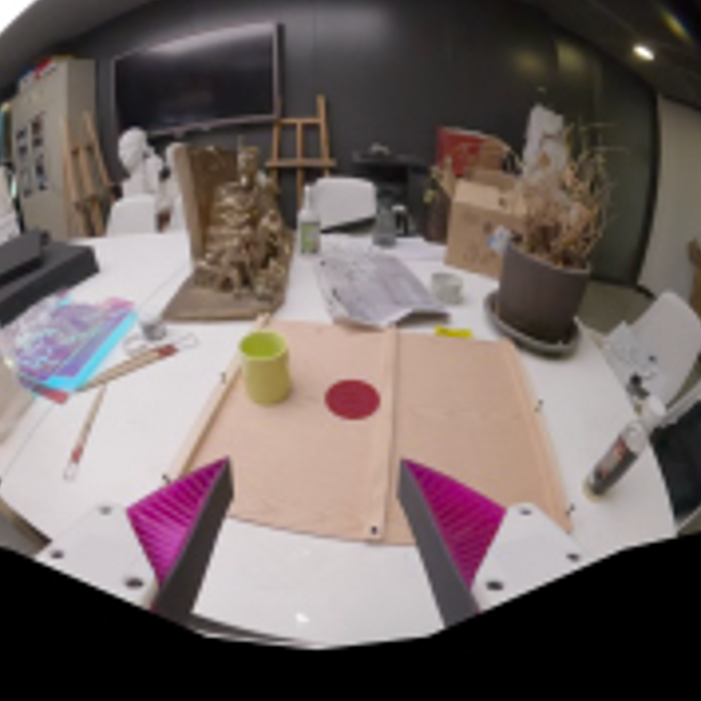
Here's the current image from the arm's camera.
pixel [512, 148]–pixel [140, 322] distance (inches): 110
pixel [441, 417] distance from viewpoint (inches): 22
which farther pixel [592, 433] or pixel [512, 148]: pixel [512, 148]
